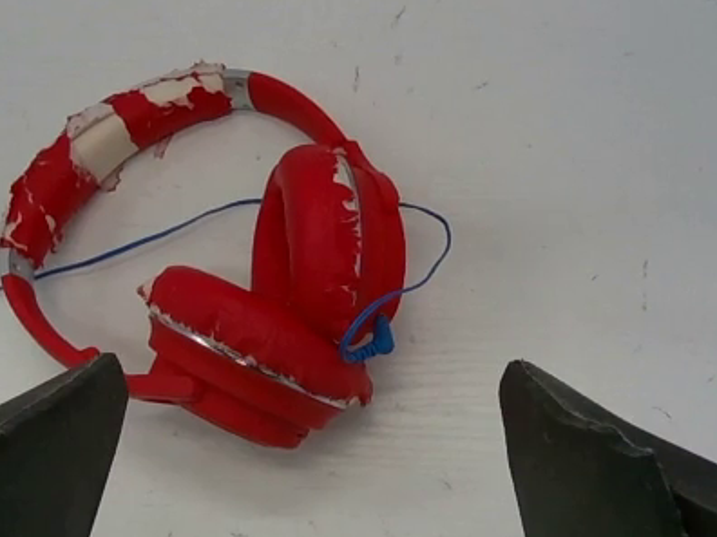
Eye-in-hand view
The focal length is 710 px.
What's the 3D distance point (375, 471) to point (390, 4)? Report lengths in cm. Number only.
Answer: 23.8
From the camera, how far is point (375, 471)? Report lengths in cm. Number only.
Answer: 30.3
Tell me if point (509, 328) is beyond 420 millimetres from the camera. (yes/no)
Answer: No
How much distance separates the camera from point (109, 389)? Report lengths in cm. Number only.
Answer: 13.8
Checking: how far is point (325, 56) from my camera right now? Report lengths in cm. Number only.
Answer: 37.0
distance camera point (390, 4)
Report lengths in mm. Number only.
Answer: 378
